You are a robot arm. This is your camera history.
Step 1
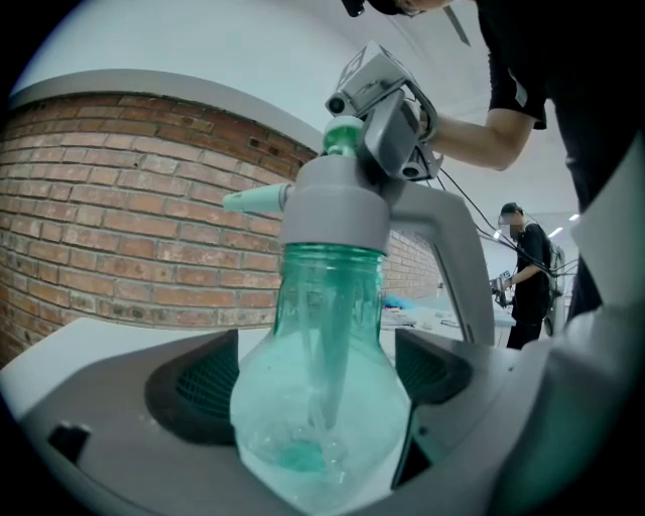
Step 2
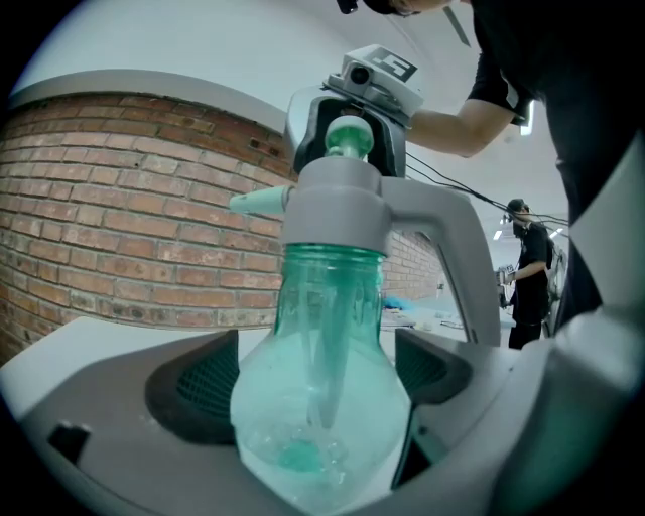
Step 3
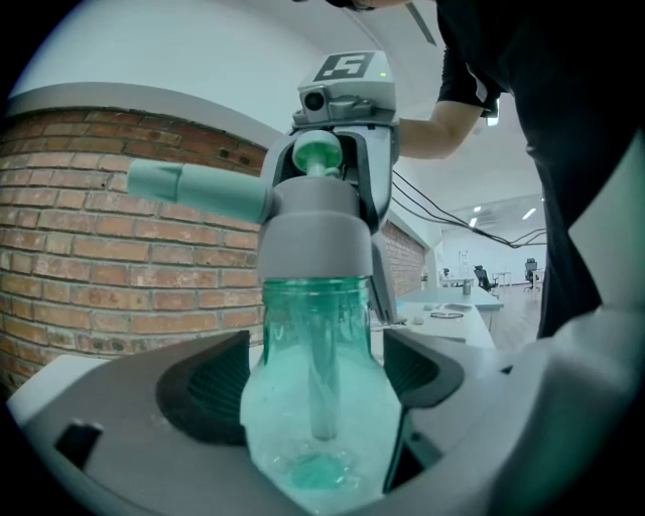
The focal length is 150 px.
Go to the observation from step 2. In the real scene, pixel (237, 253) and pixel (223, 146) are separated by 35 centimeters, point to point.
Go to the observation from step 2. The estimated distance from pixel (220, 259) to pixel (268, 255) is 15 centimeters.
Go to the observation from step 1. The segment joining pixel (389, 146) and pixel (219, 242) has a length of 45 centimeters.
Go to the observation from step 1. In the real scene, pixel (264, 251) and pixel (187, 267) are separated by 23 centimeters, point to point.
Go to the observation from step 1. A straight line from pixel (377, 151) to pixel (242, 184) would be 47 centimeters long.
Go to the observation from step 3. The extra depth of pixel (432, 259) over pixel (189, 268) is 219 centimeters.
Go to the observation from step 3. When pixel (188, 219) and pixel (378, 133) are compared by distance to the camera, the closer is pixel (378, 133).
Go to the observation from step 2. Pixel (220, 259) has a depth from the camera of 39 centimeters.
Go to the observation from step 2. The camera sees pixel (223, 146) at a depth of 38 centimeters.
